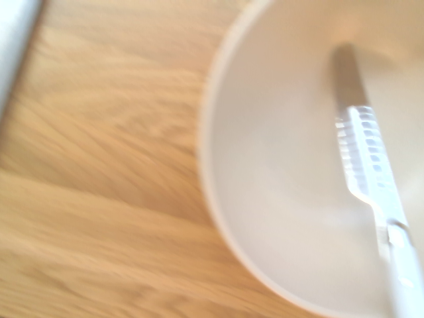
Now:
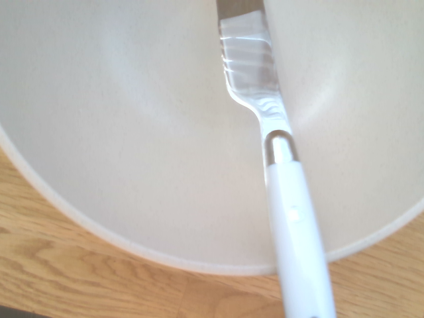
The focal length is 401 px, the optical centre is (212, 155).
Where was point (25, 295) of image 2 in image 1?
out of view
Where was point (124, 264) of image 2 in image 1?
[244, 314]
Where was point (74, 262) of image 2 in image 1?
[205, 313]
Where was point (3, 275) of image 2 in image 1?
out of view
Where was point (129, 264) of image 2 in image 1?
[248, 314]
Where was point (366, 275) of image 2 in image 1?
out of view
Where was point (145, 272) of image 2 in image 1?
out of view
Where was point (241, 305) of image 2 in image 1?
out of view
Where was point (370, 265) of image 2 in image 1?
out of view
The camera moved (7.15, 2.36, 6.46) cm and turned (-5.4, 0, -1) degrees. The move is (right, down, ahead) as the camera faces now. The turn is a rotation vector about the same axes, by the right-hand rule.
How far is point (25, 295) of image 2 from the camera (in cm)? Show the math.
Same point in image 1: out of view, so can't triangulate
Depth ≈ 22.8 cm
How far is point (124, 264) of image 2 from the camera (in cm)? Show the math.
Same point in image 1: (244, 314)
Lens distortion: small
Corrected for the turn = (244, 314) rotated by (5.4, 0, 1) degrees = (241, 272)
Shift in x = 241 - 124 = 117 px
Pixels from centre = 241 - 212 = 29 px
Depth = (focal length × move right - pixels from centre × move ahead) / shift = (401 × 7.15 - 29 × 6.46) / 117 = (2867.15 - 187.34) / 117 = 2679.81 / 117 = 22.9 cm
